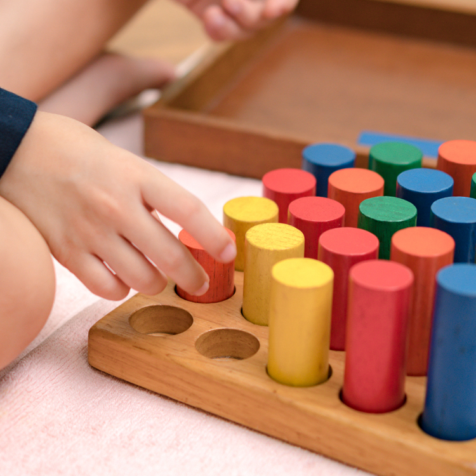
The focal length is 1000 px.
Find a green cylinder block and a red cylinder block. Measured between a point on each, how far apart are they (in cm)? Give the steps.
Green cylinder block: pixel (386, 219), depth: about 43.5 cm
Red cylinder block: pixel (376, 336), depth: about 38.1 cm
Gap across the image: about 4.7 cm
Depth gap = 43.5 - 38.1 = 5.4 cm
Straight-line distance = sqrt(gap across the image^2 + depth gap^2) = sqrt(4.7^2 + 5.4^2) = 7.2 cm
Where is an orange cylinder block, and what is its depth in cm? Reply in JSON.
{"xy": [424, 271], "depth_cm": 39.6}
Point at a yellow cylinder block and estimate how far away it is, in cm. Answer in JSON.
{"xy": [299, 321], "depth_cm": 39.7}
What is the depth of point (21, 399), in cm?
44.5
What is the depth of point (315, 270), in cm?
40.1
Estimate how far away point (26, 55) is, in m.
0.620
